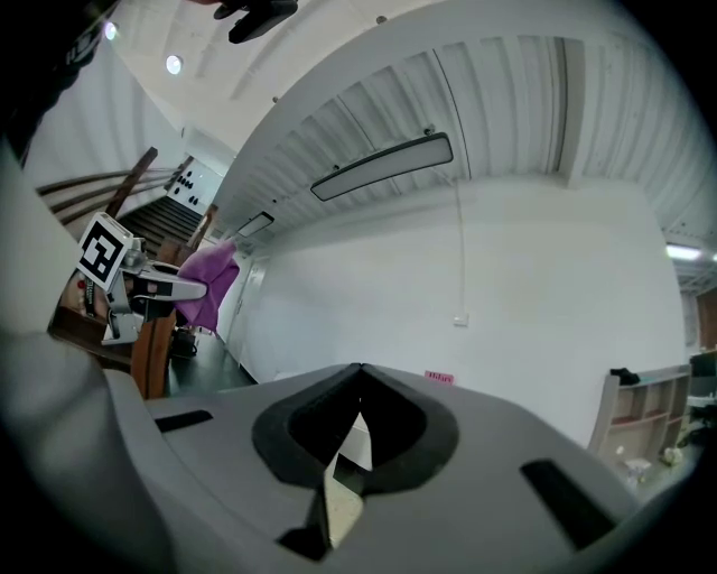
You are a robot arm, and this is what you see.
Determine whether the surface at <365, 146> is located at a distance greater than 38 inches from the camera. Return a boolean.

true

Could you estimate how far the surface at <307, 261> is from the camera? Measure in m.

Depth: 2.047 meters.

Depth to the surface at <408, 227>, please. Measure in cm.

Somewhere near 145.6 centimeters.

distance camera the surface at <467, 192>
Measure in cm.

I'd estimate 125.8 centimeters.

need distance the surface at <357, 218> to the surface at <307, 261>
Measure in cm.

Looks like 81.4 centimeters.

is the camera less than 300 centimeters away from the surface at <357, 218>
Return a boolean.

true

